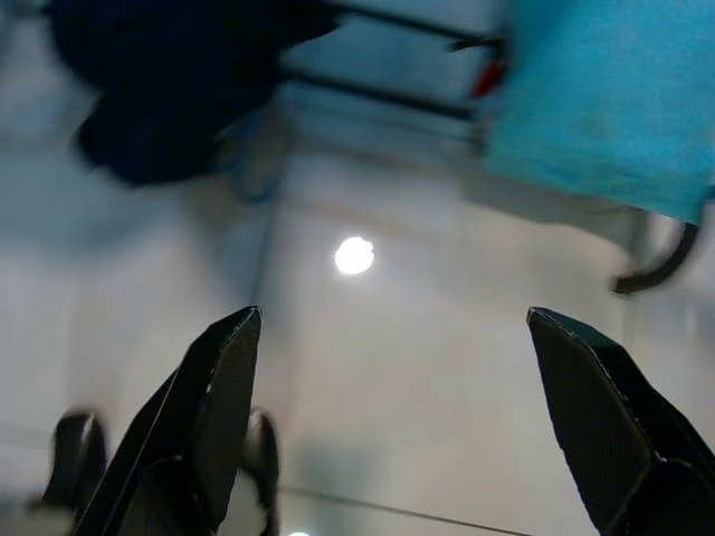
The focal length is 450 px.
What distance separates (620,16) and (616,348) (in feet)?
1.64

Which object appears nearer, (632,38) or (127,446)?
(127,446)

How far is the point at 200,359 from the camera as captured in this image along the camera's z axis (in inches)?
3.24

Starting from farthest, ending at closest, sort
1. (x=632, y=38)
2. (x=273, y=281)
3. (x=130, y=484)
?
1. (x=273, y=281)
2. (x=632, y=38)
3. (x=130, y=484)

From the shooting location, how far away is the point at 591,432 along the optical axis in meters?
0.08

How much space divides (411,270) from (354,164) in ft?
0.65

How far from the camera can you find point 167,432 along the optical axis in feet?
0.23

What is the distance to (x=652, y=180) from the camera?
513 millimetres

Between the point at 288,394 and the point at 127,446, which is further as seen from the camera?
the point at 288,394

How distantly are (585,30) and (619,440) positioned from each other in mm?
505

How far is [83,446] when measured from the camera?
0.61 m

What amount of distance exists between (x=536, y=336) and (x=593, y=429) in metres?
0.03

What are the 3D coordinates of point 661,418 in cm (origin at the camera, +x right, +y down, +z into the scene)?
(4.8, 2.5, 7.1)

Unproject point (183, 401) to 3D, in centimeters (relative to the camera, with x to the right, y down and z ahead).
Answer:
(-2.9, 2.3, 7.4)

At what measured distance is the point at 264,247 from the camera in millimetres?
683

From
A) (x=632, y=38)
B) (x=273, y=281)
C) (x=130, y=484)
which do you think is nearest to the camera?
(x=130, y=484)

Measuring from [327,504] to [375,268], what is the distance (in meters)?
0.33

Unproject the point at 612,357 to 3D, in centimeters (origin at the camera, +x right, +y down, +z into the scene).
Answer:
(4.7, 1.8, 8.3)

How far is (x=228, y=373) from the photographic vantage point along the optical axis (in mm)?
86

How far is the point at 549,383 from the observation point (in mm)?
103

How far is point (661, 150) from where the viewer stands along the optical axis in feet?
1.63

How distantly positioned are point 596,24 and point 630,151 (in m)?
0.14

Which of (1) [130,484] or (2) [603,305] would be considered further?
(2) [603,305]
